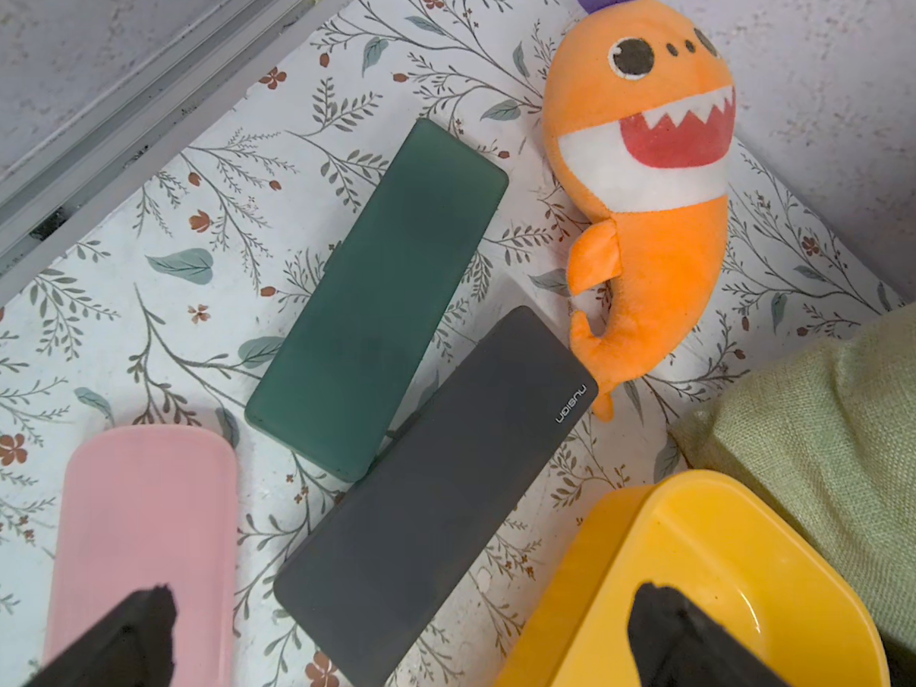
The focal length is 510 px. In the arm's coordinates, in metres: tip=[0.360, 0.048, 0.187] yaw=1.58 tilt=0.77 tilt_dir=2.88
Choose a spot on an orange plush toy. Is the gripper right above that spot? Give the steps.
Orange plush toy: at (643, 93)
Spot straight below the gripper: (335, 531)
Gap right in the picture ≈ 0.146 m
Gap up in the picture ≈ 0.204 m
Picture right, in the arm's axes = (cos(yaw), sin(yaw)) = (cos(1.58), sin(1.58)) = (-0.009, 1.000)
Picture up, in the arm's axes = (-sin(yaw), cos(yaw)) = (-1.000, -0.009)
Move = gap right * picture right + gap up * picture up = 0.146 * (-0.009, 1.000) + 0.204 * (-1.000, -0.009) = (-0.205, 0.144) m
Target = tip + move = (0.360, 0.048) + (-0.205, 0.144) = (0.155, 0.192) m
Distance to move = sqrt((-0.205)^2 + 0.144^2) = 0.251 m
Lined up (within 0.02 m)? 0.251 >= 0.02, so no
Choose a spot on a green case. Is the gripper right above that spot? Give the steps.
Green case: at (324, 403)
Spot straight below the gripper: (335, 531)
Gap right in the picture ≈ -0.007 m
Gap up in the picture ≈ 0.056 m
Picture right, in the arm's axes = (cos(yaw), sin(yaw)) = (cos(1.58), sin(1.58)) = (-0.009, 1.000)
Picture up, in the arm's axes = (-sin(yaw), cos(yaw)) = (-1.000, -0.009)
Move = gap right * picture right + gap up * picture up = -0.007 * (-0.009, 1.000) + 0.056 * (-1.000, -0.009) = (-0.056, -0.008) m
Target = tip + move = (0.360, 0.048) + (-0.056, -0.008) = (0.304, 0.040) m
Distance to move = sqrt((-0.056)^2 + (-0.008)^2) = 0.057 m
Lined up (within 0.02 m)? 0.057 >= 0.02, so no
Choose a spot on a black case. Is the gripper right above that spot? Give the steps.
Black case: at (364, 584)
Spot straight below the gripper: (335, 531)
Gap right in the picture ≈ 0.015 m
Gap up in the picture ≈ -0.023 m
Picture right, in the arm's axes = (cos(yaw), sin(yaw)) = (cos(1.58), sin(1.58)) = (-0.009, 1.000)
Picture up, in the arm's axes = (-sin(yaw), cos(yaw)) = (-1.000, -0.009)
Move = gap right * picture right + gap up * picture up = 0.015 * (-0.009, 1.000) + (-0.023) * (-1.000, -0.009) = (0.023, 0.015) m
Target = tip + move = (0.360, 0.048) + (0.023, 0.015) = (0.383, 0.063) m
Distance to move = sqrt(0.023^2 + 0.015^2) = 0.027 m
Lined up (within 0.02 m)? 0.027 >= 0.02, so no
